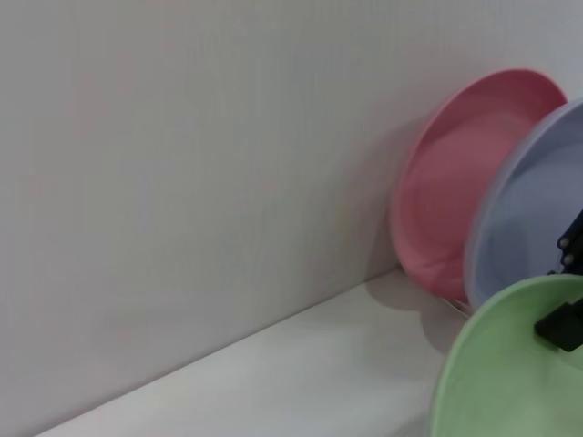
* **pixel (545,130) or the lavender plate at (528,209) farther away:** the lavender plate at (528,209)
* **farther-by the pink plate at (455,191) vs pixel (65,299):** 7.3 cm
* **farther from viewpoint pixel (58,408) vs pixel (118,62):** pixel (58,408)
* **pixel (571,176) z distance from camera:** 41.2 cm
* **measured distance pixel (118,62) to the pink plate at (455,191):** 29.1 cm
